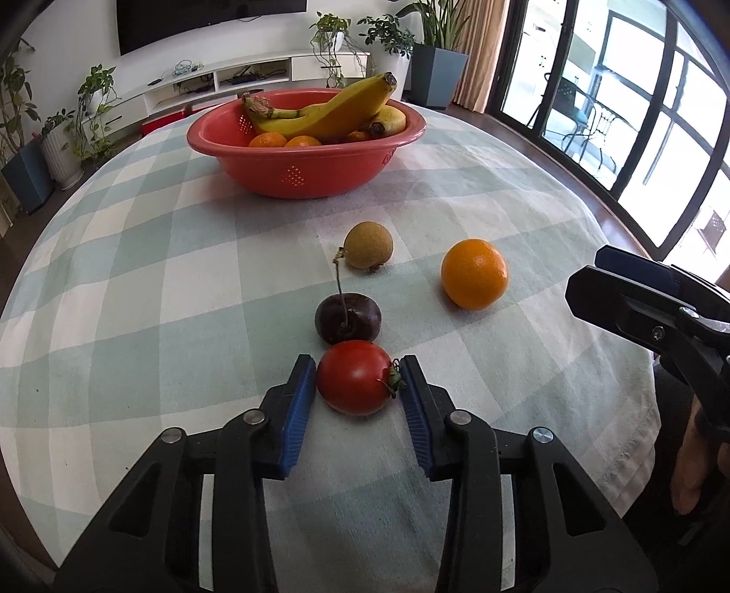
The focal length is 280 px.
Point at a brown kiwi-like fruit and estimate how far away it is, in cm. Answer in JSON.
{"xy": [368, 244], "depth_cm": 15.2}
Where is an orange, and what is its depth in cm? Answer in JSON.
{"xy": [474, 273], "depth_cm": 13.6}
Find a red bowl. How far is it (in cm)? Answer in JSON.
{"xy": [310, 169], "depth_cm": 16.1}
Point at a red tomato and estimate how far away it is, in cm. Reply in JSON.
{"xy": [355, 378], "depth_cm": 10.2}
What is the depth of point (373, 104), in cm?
16.5
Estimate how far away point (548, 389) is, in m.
0.12
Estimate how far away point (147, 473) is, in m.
0.04
